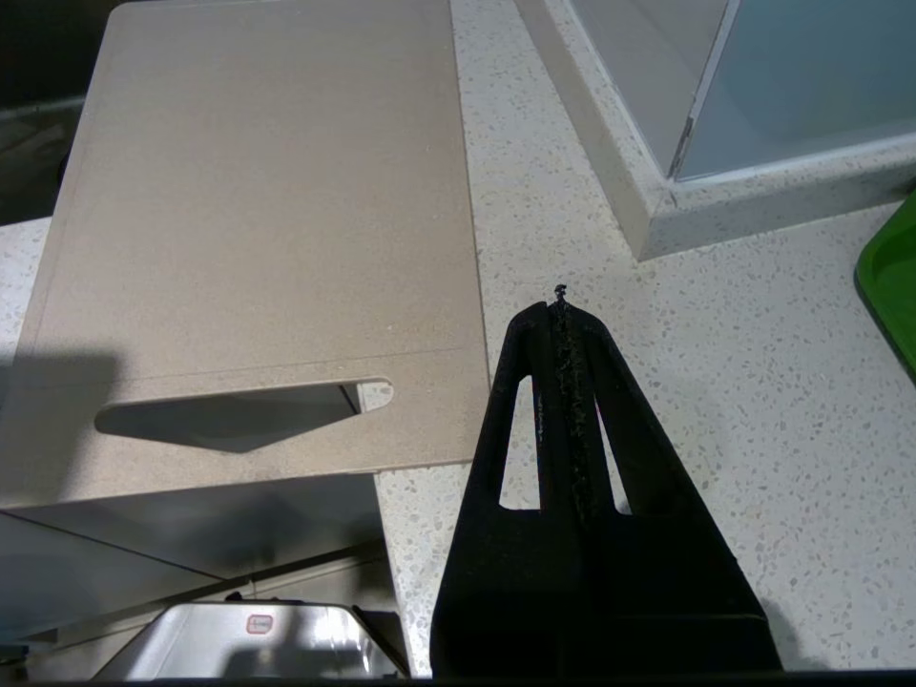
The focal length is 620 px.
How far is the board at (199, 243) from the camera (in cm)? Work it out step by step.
Actual size ≈ 26.2 cm
Edge pixels: (41, 259), (471, 216)
Size in pixels = √((471 − 41)² + (259 − 216)²) = 432 px
Distance = focal length × actual size ÷ size in pixels = 620 × 26.2 ÷ 432 = 37.6 cm
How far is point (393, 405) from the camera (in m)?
0.307
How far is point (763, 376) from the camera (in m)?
0.320
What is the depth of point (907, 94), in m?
0.314
